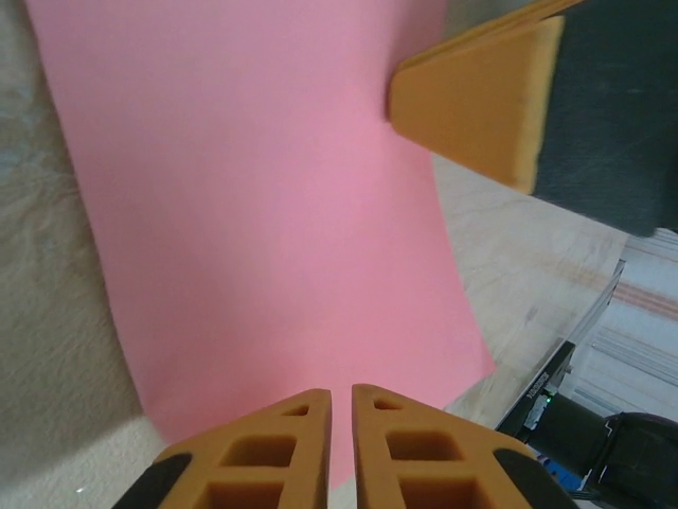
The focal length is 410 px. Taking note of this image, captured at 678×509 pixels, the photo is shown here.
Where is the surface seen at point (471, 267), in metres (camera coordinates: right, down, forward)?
(0.064, 0.007, 0.191)

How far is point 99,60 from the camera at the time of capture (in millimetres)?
61

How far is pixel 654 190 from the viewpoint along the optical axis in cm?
9.2

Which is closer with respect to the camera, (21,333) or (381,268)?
(21,333)

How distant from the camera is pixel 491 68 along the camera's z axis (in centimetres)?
8.7

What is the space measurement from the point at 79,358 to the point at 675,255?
702mm

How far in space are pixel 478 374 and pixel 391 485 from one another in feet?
0.74

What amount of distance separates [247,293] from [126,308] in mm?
28

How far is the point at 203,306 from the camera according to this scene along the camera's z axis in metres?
0.09

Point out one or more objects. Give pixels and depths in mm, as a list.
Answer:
- paper [265, 212]: 94 mm

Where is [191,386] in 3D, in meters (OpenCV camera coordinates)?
(-0.034, 0.032, 0.097)

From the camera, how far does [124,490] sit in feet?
0.31

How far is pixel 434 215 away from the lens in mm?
149

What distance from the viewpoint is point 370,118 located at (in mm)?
107

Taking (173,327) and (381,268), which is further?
(381,268)

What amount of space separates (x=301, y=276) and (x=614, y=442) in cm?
39.9

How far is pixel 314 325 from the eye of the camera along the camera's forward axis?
121 millimetres

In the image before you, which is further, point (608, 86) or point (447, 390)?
point (447, 390)
